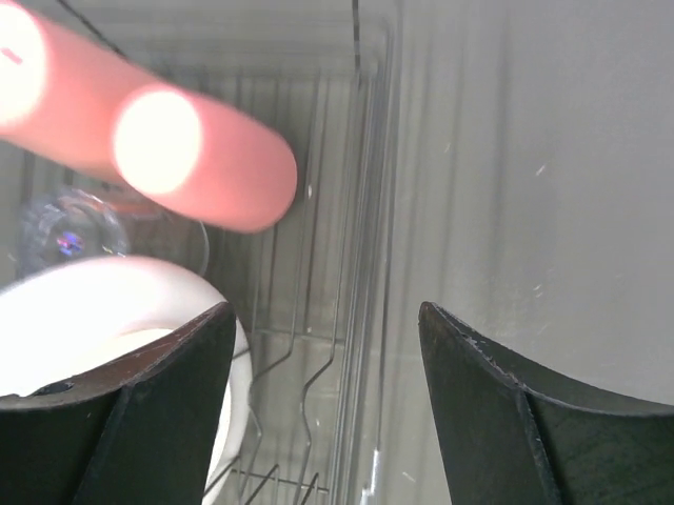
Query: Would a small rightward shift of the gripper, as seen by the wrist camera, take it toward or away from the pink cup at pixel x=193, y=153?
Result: away from
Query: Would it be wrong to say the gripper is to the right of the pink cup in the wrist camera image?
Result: no
